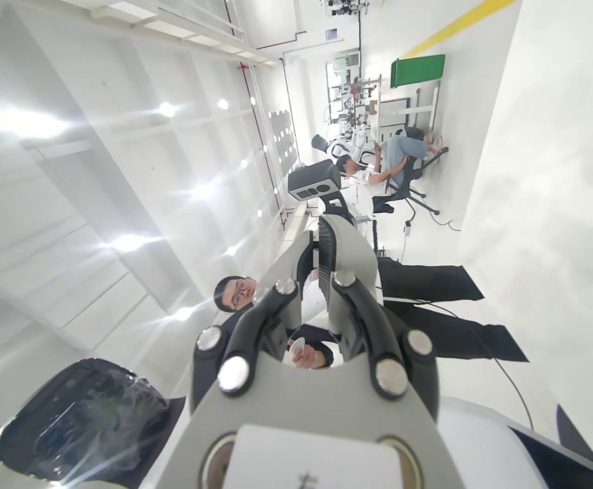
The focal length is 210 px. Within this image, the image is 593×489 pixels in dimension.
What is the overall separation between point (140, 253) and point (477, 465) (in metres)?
4.549

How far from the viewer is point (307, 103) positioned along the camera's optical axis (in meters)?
6.316

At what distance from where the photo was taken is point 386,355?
6.4 centimetres

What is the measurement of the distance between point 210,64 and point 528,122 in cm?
633.5

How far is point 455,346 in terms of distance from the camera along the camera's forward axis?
82.8 centimetres

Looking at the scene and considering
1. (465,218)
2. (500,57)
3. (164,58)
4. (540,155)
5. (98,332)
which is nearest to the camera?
(540,155)

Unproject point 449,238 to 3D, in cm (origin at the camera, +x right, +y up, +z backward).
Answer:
(135.1, -9.6, -206.2)

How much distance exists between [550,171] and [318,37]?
731.4 cm

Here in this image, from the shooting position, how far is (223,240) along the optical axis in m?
4.891

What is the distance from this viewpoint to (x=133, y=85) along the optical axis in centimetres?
357.5

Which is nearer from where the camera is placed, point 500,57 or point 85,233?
point 500,57

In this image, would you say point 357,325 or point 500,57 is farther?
point 500,57

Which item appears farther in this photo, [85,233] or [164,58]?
[164,58]

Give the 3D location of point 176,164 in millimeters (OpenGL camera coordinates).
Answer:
(-2687, 1252, -4030)

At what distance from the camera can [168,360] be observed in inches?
141.55

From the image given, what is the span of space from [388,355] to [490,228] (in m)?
0.529

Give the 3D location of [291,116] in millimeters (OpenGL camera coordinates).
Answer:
(-730, 3559, -6527)

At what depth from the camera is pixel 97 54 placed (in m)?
3.204

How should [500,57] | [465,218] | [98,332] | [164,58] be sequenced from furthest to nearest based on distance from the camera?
[164,58]
[98,332]
[500,57]
[465,218]

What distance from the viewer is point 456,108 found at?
187.1cm

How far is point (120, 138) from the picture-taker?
3291 millimetres

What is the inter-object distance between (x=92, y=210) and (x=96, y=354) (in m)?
2.089

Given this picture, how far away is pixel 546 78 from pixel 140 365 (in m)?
4.871
